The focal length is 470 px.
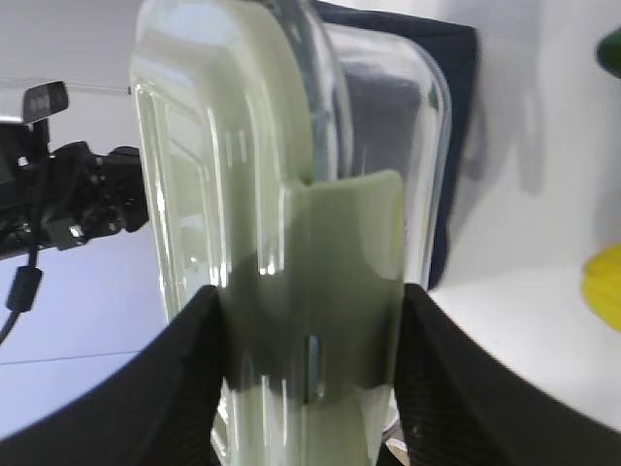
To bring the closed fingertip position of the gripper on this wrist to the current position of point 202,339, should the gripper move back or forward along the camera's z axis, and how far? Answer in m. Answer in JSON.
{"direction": "back", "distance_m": 0.030}

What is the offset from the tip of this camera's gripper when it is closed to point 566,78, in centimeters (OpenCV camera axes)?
(16.1, -11.2, 18.1)

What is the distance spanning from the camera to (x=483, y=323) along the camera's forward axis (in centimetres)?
39.7

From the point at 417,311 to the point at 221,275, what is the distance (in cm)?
4.3

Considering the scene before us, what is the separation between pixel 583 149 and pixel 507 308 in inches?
5.19

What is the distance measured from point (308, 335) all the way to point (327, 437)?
27 mm

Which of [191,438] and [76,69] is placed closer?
[191,438]

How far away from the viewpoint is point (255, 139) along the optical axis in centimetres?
9.1

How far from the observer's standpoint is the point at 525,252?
1.151ft

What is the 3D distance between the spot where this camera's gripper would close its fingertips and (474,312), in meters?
0.321

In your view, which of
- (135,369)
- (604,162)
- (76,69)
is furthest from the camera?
(76,69)

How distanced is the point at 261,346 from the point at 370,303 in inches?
0.98

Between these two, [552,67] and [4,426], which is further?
[4,426]

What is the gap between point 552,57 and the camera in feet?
0.992

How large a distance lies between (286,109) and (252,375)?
59mm

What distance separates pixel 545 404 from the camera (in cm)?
7.0

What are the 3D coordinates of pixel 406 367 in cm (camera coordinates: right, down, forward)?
(2.0, 3.2, 10.1)

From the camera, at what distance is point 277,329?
0.315ft

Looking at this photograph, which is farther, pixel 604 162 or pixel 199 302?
pixel 604 162

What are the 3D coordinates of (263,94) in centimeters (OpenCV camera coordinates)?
(-0.9, -2.2, 8.8)

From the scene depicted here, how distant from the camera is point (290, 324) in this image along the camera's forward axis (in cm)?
9.4

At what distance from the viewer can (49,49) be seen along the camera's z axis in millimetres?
1173

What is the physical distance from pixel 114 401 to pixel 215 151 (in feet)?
0.157

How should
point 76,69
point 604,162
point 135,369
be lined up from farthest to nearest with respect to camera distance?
point 76,69
point 604,162
point 135,369

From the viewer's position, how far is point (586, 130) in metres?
0.304

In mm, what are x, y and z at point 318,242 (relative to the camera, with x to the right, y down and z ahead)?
(1, 5, 88)

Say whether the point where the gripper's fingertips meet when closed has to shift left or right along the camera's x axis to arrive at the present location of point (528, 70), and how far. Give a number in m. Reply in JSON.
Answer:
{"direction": "right", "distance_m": 0.141}
